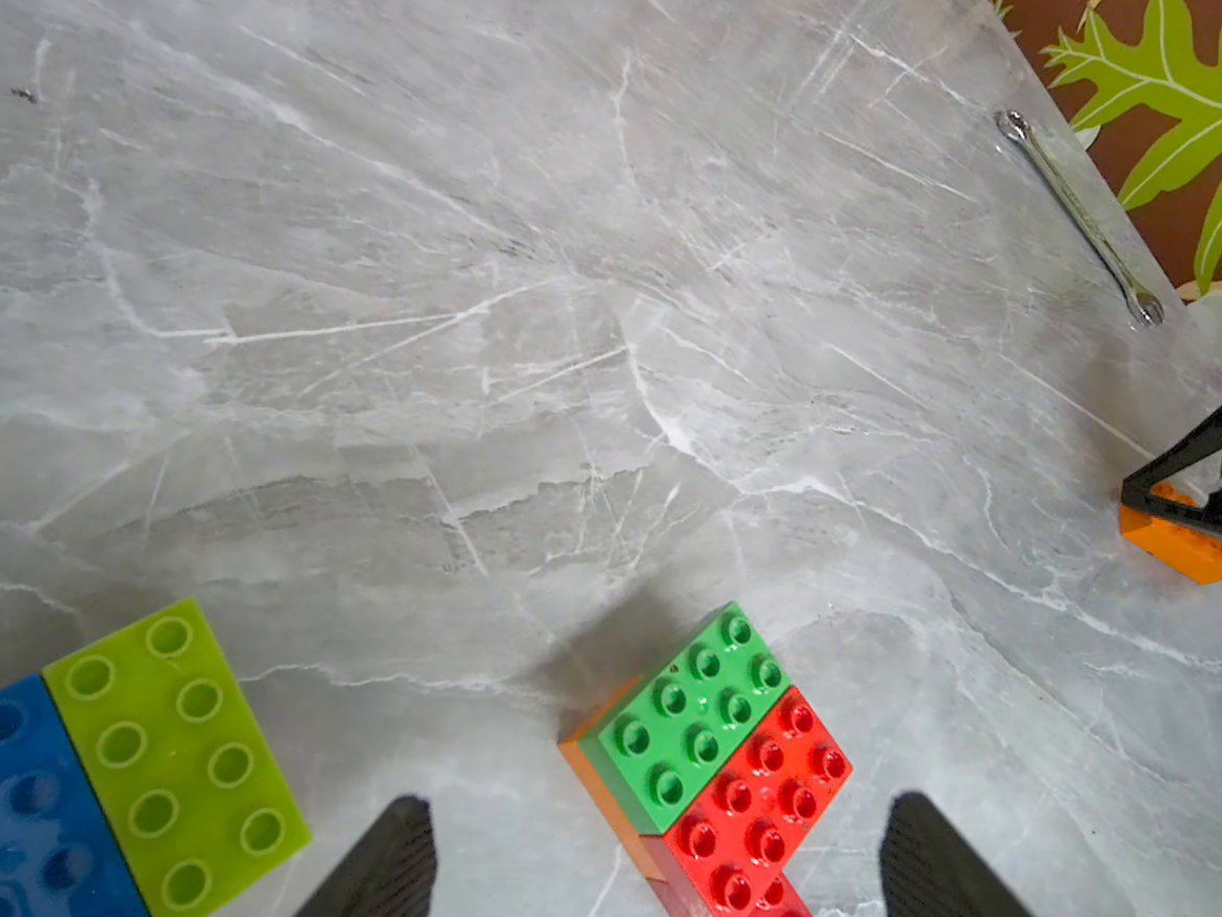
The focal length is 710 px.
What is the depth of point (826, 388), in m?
0.347
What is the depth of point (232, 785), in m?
0.162
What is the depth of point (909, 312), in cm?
39.7
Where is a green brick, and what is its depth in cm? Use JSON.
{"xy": [147, 696], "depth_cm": 16.6}
